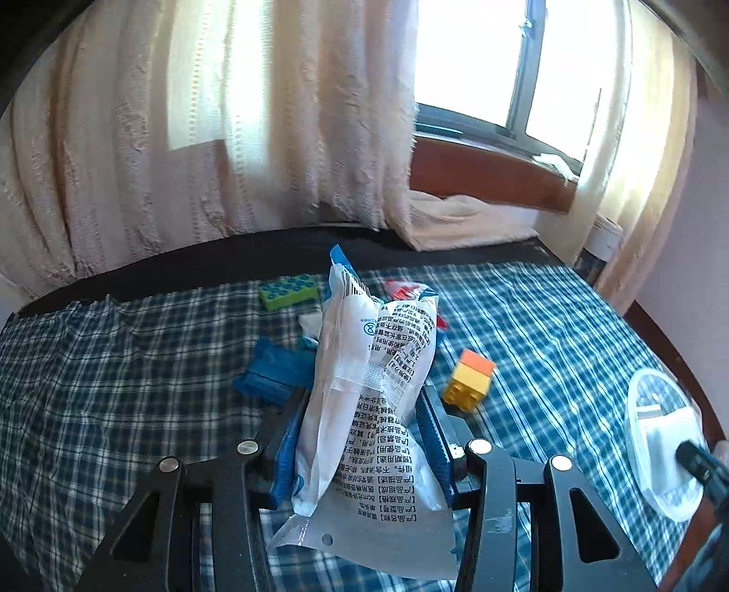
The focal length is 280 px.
Prompt: Find the depth of pixel (x=442, y=469). Answer in m. Answer in a sentence.
Response: Looking through the camera, pixel (x=442, y=469) is about 0.077 m away.

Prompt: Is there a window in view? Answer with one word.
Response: Yes

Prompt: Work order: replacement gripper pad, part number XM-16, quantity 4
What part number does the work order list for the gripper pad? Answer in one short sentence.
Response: The part number is XM-16.

Prompt: Say the depth of the blue pouch at pixel (x=274, y=371). Answer in m. Answer in a sentence.
Response: Along the camera's viewing axis, the blue pouch at pixel (x=274, y=371) is 0.210 m out.

Prompt: Is the yellow-orange block at pixel (x=469, y=380) farther from the camera than the white printed plastic packet at pixel (x=378, y=364)? Answer yes or no.
Response: yes

Prompt: Report the depth value at the green block at pixel (x=288, y=292). Answer in m. Answer in a sentence.
Response: The photo places the green block at pixel (x=288, y=292) at a depth of 0.294 m.

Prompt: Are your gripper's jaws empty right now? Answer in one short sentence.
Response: No, they are holding a printed plastic packet.

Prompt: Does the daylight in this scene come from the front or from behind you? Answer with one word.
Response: Front

